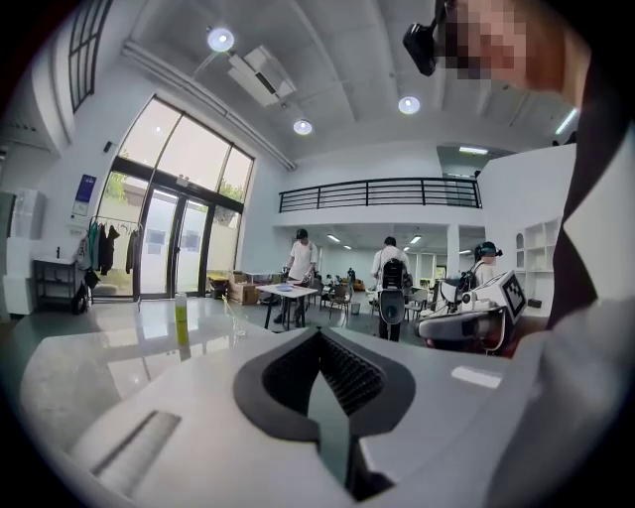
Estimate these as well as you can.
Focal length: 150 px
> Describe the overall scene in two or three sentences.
A fisheye view shows a bright, high-ceilinged indoor space with white walls, tall glass doors and an upper level behind a black railing. Several people stand or work around tables and equipment in the background. In the foreground, dark gripper jaws extend over a pale, shiny surface.
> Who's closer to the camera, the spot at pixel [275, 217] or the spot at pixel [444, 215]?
The spot at pixel [444, 215]
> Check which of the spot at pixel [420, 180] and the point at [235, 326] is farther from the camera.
The spot at pixel [420, 180]
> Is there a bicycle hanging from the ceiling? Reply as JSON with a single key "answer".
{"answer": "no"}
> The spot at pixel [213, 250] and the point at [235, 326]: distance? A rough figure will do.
3.4 m
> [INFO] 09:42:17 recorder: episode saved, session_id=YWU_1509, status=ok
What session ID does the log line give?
The session ID is YWU_1509.
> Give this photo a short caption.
Gripper's view of a bright, busy workspace
